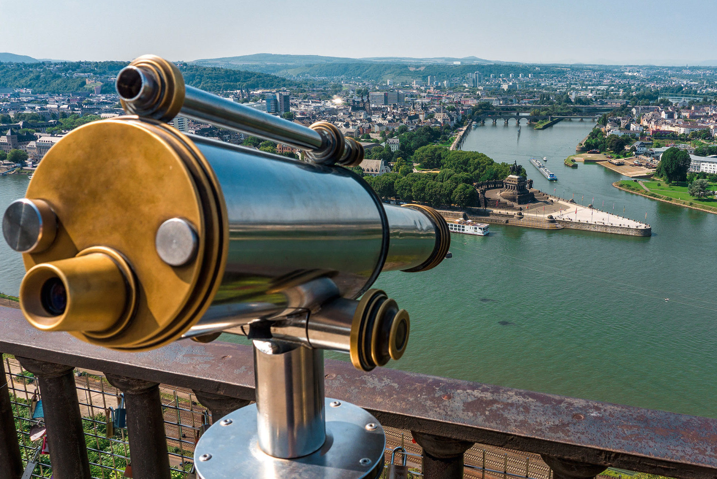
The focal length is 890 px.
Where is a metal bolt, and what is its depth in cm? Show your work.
Pixel: (176, 242)
Edges: (173, 218), (179, 265)
Size in pixels = √((179 - 173)² + (265 - 218)²) = 47 px
Actual size ≈ 4.8 cm
Depth = focal length × actual size / size in pixels = 890 × 4.8 / 47 = 90.9 cm
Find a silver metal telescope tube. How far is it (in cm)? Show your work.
Pixel: (303, 234)
Edges: (230, 236), (439, 232)
Size in pixels = √((439 - 230)² + (236 - 232)²) = 209 px
Actual size ≈ 25.1 cm
Depth = focal length × actual size / size in pixels = 890 × 25.1 / 209 = 106.9 cm
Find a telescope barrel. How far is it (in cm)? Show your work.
Pixel: (218, 236)
Edges: (7, 214), (437, 261)
Size in pixels = √((437 - 7)² + (261 - 214)²) = 433 px
Actual size ≈ 46.6 cm
Depth = focal length × actual size / size in pixels = 890 × 46.6 / 433 = 95.8 cm
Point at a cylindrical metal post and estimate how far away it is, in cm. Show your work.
Pixel: (289, 398)
Edges: (284, 343), (294, 457)
Size in pixels = √((294 - 284)² + (457 - 343)²) = 114 px
Actual size ≈ 15.0 cm
Depth = focal length × actual size / size in pixels = 890 × 15.0 / 114 = 117.1 cm
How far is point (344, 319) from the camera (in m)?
1.115
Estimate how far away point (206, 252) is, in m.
0.895
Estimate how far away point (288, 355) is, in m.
1.147
